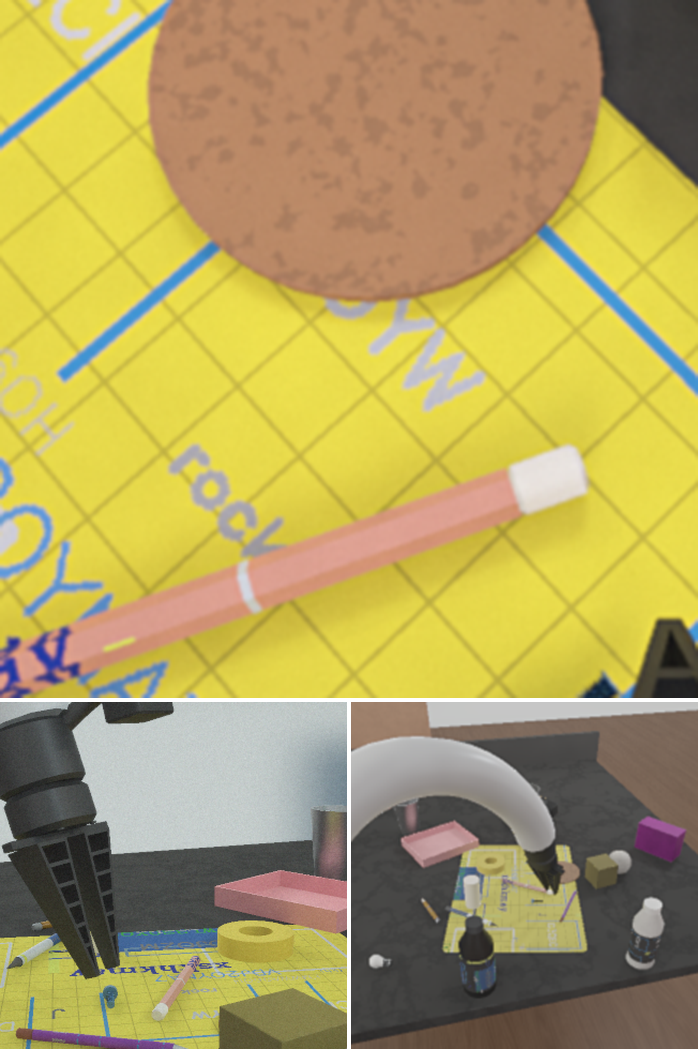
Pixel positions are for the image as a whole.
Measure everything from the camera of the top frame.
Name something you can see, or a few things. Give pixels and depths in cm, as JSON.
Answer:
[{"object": "coaster", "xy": [375, 91], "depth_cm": 22.3}, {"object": "pencil", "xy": [239, 588], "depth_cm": 20.1}]

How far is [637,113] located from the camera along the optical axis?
21.8 centimetres

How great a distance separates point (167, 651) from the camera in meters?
0.210

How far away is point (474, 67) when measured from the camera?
22.0 centimetres

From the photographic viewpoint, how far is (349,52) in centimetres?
22.5

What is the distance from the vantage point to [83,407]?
22.2 cm

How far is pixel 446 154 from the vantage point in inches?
8.56

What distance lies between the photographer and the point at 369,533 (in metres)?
0.199

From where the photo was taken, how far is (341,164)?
220mm
